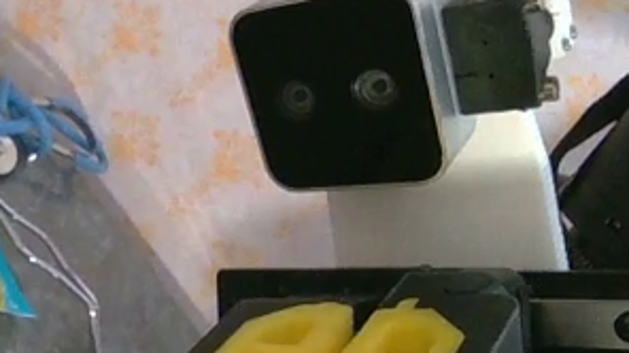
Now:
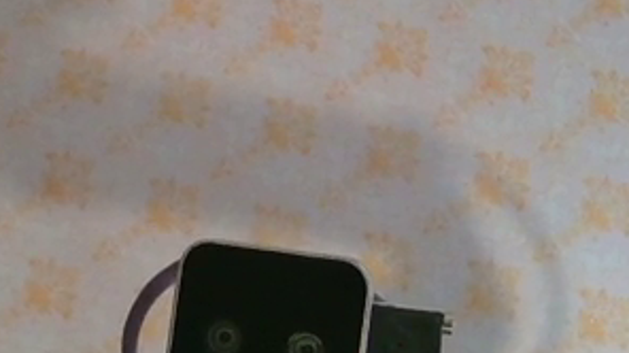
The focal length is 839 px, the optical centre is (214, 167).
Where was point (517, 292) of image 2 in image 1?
out of view
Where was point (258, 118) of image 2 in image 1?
out of view
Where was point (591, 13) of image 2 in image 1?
out of view
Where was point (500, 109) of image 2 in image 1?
out of view
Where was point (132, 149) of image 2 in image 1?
out of view
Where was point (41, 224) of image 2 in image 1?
out of view
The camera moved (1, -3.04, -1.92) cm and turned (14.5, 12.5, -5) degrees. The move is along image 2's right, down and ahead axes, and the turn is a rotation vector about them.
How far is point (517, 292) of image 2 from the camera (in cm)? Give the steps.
Match in image 1: out of view, so can't triangulate
Depth by eye ~ 69.9 cm
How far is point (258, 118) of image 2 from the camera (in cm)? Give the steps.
Match in image 1: out of view, so can't triangulate
Depth by eye ~ 73.2 cm
